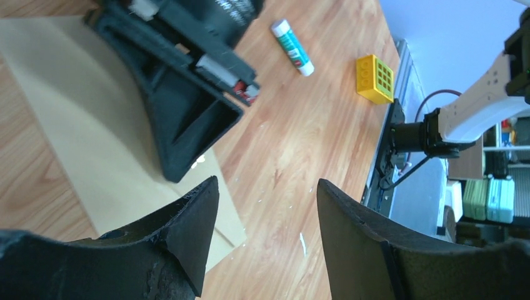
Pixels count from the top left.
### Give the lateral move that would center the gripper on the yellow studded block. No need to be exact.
18 centimetres to the right

